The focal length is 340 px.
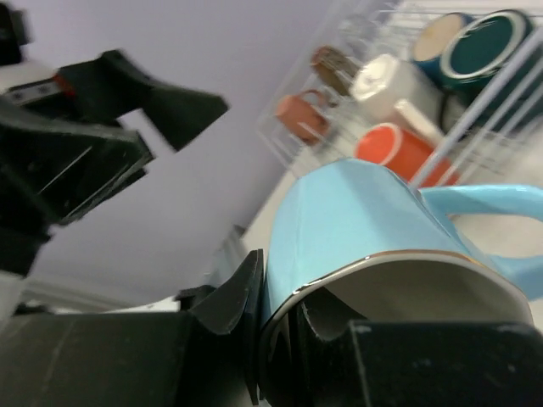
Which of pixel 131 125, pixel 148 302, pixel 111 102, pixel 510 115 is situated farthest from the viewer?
pixel 148 302

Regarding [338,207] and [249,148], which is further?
[249,148]

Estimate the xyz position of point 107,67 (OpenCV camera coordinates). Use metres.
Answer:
(-0.142, -0.117, 0.273)

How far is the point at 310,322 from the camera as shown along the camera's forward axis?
0.070 metres

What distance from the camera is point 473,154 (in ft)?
1.258

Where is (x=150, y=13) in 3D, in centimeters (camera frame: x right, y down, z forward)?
(-21.2, -32.3, 54.7)

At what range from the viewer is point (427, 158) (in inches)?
12.49

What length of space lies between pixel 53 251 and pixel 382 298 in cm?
76.2

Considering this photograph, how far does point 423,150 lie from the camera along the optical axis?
31.8 centimetres

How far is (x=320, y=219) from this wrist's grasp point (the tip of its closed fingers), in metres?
0.052

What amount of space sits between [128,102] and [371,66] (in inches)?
10.31

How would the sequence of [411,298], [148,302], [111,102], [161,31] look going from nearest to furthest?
[411,298]
[111,102]
[161,31]
[148,302]

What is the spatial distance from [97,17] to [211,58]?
0.188 metres

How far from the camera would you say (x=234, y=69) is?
633mm

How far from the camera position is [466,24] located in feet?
1.156

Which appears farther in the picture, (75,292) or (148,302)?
(148,302)

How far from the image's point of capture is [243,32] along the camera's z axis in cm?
60.5

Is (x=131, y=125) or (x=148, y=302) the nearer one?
(x=131, y=125)

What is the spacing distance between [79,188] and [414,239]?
0.673 ft

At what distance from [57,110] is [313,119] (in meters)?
0.416

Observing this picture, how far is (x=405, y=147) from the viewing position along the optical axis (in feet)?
1.031

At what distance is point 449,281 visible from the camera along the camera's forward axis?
11.3 centimetres

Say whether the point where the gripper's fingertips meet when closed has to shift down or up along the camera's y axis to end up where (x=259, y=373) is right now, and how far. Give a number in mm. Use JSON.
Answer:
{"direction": "down", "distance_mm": 28}

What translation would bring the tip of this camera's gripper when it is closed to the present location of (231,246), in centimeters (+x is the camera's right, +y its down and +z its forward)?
(-10.7, 6.9, 62.2)

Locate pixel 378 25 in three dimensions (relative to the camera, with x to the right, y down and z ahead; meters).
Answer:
(0.192, -0.351, 0.631)

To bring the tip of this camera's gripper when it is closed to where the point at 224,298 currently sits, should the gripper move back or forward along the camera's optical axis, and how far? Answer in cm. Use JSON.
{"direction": "back", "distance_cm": 6.1}

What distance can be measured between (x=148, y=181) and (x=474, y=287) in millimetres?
670
